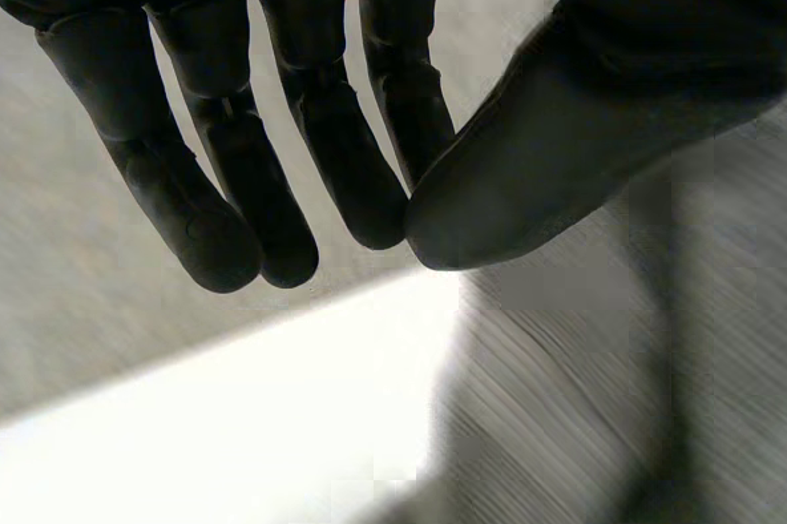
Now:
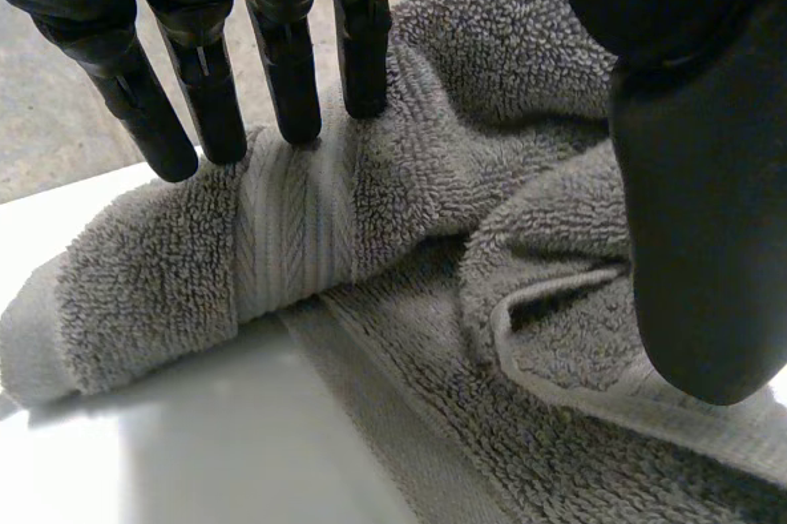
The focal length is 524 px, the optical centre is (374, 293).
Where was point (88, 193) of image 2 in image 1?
[340, 322]
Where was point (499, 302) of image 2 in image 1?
out of view
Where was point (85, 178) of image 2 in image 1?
[330, 300]
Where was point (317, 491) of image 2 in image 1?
out of view
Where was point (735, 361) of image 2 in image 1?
on the gripper
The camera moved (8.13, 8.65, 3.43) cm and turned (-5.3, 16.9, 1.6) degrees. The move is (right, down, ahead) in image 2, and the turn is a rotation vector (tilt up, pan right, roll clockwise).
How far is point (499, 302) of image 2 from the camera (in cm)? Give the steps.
Same point in image 1: out of view, so can't triangulate
Depth ≈ 13.3 cm
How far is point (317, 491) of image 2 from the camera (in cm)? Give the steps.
Same point in image 1: out of view, so can't triangulate
Depth ≈ 12.1 cm
